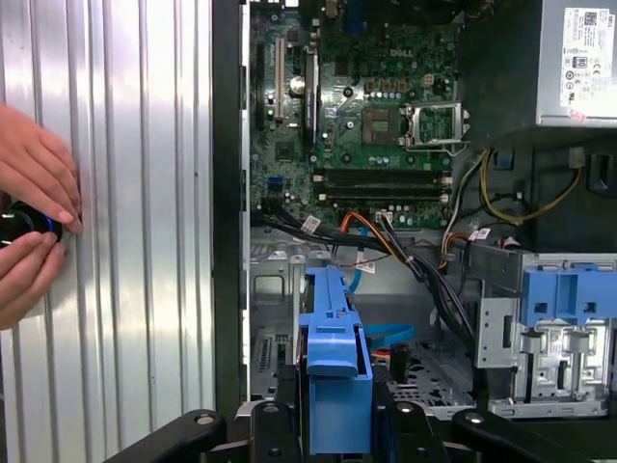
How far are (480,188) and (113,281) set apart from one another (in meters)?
0.446

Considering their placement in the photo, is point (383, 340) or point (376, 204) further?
point (376, 204)

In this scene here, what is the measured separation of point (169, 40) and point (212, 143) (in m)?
0.239

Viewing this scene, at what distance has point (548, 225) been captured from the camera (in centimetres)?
43.4

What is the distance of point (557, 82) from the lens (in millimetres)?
307

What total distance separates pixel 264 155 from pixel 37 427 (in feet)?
1.428

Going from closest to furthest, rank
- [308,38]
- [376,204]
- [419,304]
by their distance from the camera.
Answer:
[308,38] → [376,204] → [419,304]

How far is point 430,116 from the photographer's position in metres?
0.444

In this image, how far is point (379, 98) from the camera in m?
0.437

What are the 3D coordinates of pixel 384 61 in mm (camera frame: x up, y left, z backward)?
(199, -89, -434)

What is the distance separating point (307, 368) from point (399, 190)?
34.5 centimetres

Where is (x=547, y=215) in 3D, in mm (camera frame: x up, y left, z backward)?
(23, -276, -435)

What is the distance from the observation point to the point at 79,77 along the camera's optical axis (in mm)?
434

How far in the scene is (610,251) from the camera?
366mm

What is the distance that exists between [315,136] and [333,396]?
28.9 centimetres

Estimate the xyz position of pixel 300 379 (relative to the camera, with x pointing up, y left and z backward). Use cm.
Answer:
(-5.1, 0.2, -13.6)

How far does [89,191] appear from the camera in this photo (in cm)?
44.6

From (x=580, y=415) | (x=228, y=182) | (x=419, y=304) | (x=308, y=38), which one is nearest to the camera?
(x=228, y=182)

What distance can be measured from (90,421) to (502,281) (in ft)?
1.643

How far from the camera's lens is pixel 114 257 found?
45.8 cm

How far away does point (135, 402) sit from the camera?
47.1cm

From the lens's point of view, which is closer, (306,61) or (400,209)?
(306,61)

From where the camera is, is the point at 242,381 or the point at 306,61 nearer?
the point at 242,381
